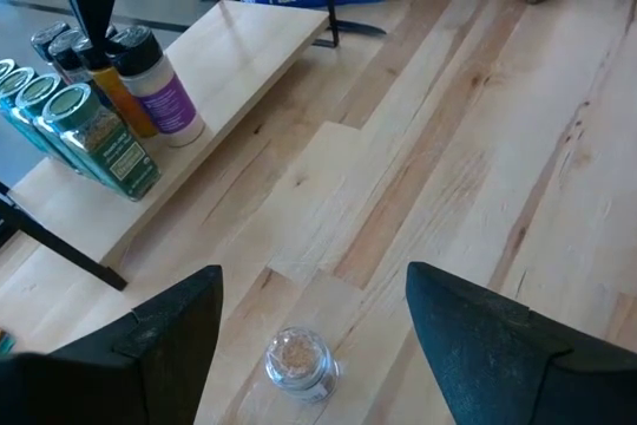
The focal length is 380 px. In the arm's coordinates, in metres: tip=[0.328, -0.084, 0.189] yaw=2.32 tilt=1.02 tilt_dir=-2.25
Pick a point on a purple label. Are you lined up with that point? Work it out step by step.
Purple label: at (169, 105)
Going straight down, the gripper lands at: (358, 413)
Error right in the picture ≈ -0.138 m
Error up in the picture ≈ 0.255 m
Picture right, in the arm's axes = (cos(yaw), sin(yaw)) = (cos(2.32), sin(2.32)) = (-0.681, 0.732)
Picture up, in the arm's axes = (-sin(yaw), cos(yaw)) = (-0.732, -0.681)
Move = error right · picture right + error up · picture up = -0.138 · (-0.681, 0.732) + 0.255 · (-0.732, -0.681) = (-0.093, -0.275) m
New position = tip + move = (0.328, -0.084) + (-0.093, -0.275) = (0.235, -0.359) m
Distance to move = √((-0.093)² + (-0.275)²) = 0.290 m
Lined up (within 0.02 m)? 0.290 ≥ 0.02, so no
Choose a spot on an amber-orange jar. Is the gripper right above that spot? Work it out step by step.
Amber-orange jar: at (113, 87)
Going straight down, the gripper lands at: (358, 413)
Error right in the picture ≈ -0.184 m
Error up in the picture ≈ 0.263 m
Picture right, in the arm's axes = (cos(yaw), sin(yaw)) = (cos(2.32), sin(2.32)) = (-0.681, 0.732)
Picture up, in the arm's axes = (-sin(yaw), cos(yaw)) = (-0.732, -0.681)
Move = error right · picture right + error up · picture up = -0.184 · (-0.681, 0.732) + 0.263 · (-0.732, -0.681) = (-0.067, -0.314) m
New position = tip + move = (0.328, -0.084) + (-0.067, -0.314) = (0.261, -0.398) m
Distance to move = √((-0.067)² + (-0.314)²) = 0.321 m
Lined up (within 0.02 m)? 0.321 ≥ 0.02, so no
